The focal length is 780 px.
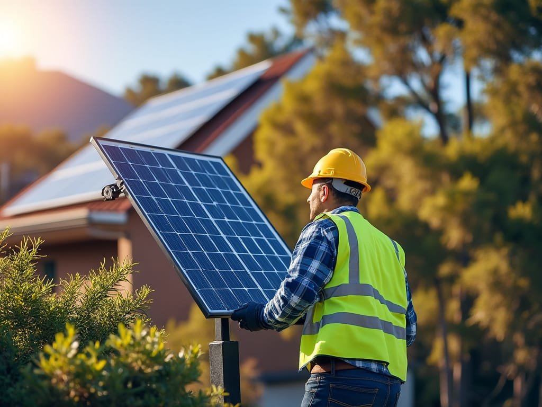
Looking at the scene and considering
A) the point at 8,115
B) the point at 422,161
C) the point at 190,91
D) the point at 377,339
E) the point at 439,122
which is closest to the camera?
the point at 377,339

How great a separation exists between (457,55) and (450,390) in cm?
578

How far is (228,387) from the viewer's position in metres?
4.06

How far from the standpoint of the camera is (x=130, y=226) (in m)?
11.9

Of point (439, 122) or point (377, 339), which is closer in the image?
point (377, 339)

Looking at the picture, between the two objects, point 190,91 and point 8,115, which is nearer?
point 190,91

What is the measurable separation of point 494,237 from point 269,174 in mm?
3881

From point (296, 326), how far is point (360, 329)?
9.43m

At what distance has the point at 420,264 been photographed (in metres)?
12.7

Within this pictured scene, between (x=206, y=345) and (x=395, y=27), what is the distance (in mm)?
6144

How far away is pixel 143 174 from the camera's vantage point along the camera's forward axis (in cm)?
470

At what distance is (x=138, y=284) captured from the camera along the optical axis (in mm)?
11297

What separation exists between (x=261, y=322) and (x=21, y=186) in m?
28.5

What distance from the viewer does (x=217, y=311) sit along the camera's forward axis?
157 inches

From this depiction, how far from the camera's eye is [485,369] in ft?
55.9

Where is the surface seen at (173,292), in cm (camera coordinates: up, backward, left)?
(-146, -1282, 160)

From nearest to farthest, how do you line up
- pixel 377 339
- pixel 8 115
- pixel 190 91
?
pixel 377 339 → pixel 190 91 → pixel 8 115

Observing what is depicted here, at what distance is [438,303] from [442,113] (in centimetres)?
351

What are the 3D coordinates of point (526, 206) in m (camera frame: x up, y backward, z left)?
(-0.04, -12.01, -3.95)

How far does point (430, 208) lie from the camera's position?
11914 millimetres

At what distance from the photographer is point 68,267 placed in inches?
531

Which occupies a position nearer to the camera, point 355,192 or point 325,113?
point 355,192

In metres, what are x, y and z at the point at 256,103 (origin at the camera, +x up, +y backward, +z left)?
(1.90, -14.69, 0.28)
